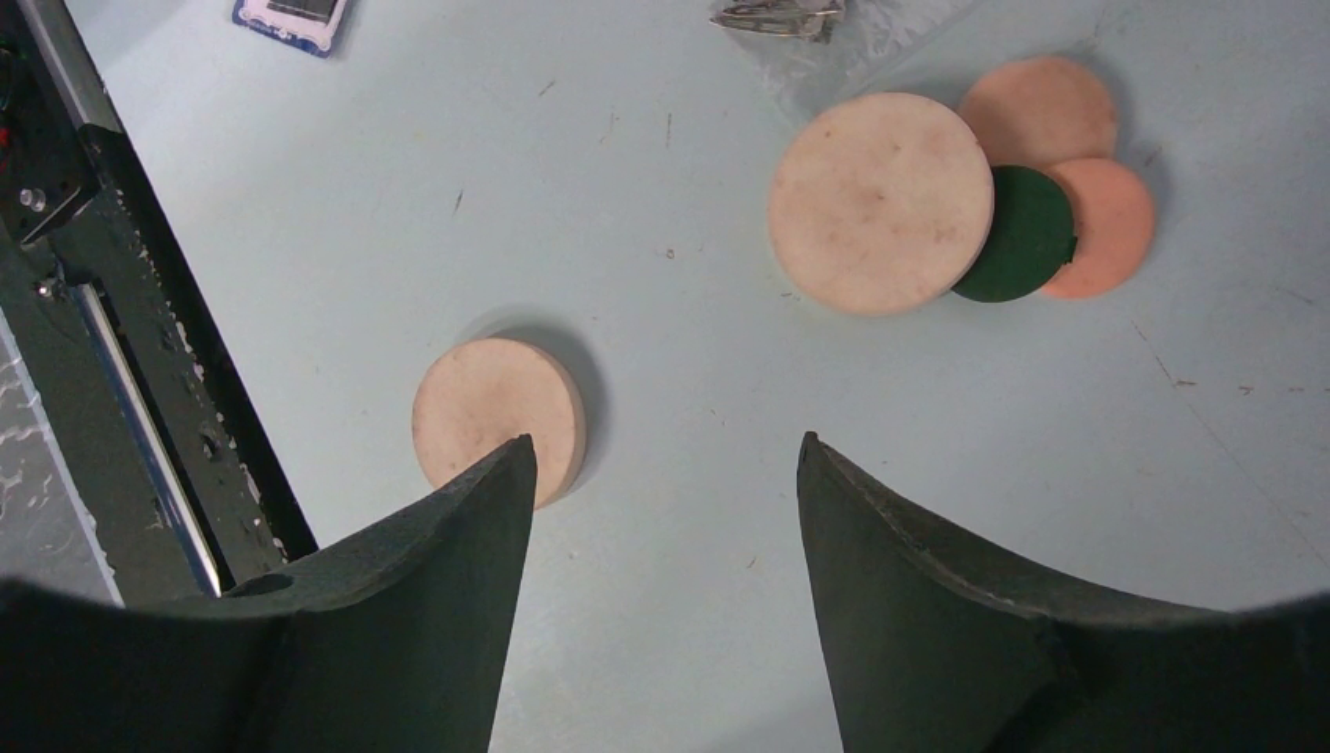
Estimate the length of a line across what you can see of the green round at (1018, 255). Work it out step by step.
Physical span ≈ 4.8 cm
Edges: (1003, 300), (1045, 175)
Span in pixels = √((1045 − 1003)² + (300 − 175)²) = 132 px
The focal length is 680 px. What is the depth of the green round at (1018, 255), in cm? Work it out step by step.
Distance = focal length × physical span / span in pixels = 680 × 4.8 / 132 = 24.7 cm
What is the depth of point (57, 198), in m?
0.410
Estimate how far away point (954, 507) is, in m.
0.279
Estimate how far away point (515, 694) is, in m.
0.334
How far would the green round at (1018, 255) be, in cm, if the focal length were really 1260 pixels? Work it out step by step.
Distance = focal length × physical span / span in pixels = 1260 × 4.8 / 132 = 45.8 cm
